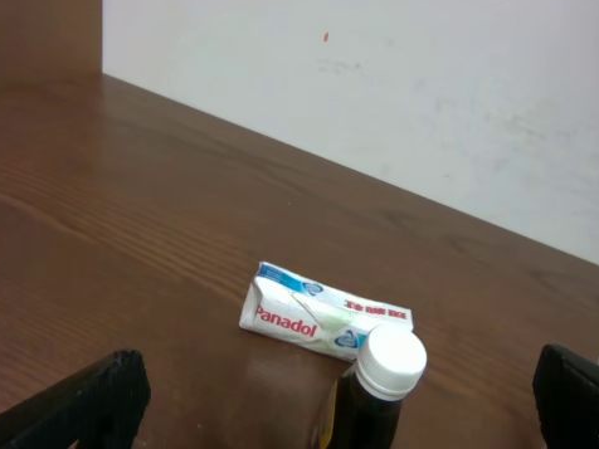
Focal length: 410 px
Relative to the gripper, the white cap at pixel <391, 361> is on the right.
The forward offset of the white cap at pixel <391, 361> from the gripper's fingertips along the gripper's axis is 6.6 centimeters.
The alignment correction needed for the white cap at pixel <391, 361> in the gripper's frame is 2.8 centimeters to the right and 6.3 centimeters down.
